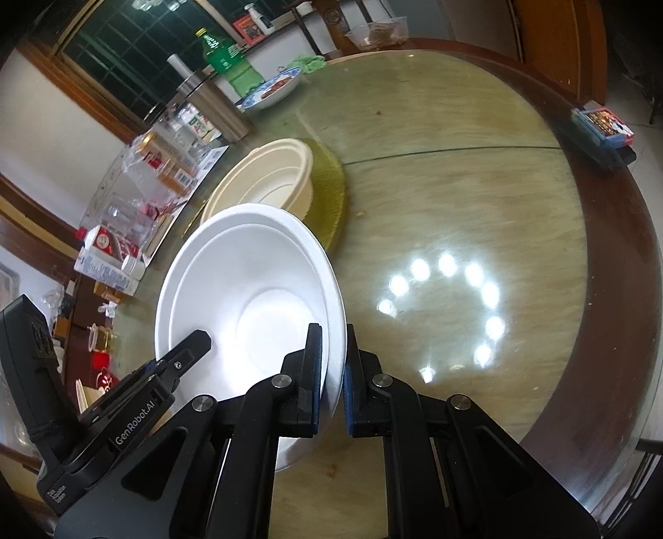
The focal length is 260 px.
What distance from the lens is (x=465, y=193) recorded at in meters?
0.210

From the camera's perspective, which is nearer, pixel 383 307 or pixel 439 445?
pixel 439 445

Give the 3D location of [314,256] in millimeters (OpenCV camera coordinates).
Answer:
(-6, -6, 107)

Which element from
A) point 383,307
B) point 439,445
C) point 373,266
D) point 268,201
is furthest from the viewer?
point 268,201

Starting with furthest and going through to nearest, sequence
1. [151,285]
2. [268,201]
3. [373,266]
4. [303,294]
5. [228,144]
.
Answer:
1. [228,144]
2. [151,285]
3. [268,201]
4. [373,266]
5. [303,294]

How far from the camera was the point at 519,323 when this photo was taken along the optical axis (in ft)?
0.483

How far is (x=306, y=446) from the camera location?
90mm

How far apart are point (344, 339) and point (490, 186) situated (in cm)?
21.1

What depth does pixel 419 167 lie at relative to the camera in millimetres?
249

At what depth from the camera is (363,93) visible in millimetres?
369

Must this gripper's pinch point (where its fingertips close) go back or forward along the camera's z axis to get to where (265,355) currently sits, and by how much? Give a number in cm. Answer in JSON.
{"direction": "forward", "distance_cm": 3.2}

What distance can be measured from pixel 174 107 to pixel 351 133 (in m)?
1.444

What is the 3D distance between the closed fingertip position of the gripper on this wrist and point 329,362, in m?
0.037

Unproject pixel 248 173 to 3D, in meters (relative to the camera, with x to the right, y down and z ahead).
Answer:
(-0.099, -0.120, 0.287)

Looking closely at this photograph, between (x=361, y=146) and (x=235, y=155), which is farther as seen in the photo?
(x=235, y=155)

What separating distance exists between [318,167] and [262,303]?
0.642 ft

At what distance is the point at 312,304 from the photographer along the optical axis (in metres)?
0.148

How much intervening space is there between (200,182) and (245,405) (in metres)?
0.525

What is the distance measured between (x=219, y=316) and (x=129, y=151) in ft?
1.668

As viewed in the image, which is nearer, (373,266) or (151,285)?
(373,266)

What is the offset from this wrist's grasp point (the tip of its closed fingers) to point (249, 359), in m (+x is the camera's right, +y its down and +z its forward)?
(-0.056, 0.025, 0.037)

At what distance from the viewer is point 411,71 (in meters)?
0.342

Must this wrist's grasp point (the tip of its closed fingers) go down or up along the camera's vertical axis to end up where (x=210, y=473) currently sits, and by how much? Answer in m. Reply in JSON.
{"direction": "down", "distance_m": 0.021}

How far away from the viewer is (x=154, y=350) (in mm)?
353

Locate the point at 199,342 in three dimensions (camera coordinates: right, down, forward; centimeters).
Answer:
(-9.3, 5.1, 16.2)

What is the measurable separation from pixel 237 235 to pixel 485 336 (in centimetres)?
18.5

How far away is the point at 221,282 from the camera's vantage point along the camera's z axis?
0.170m
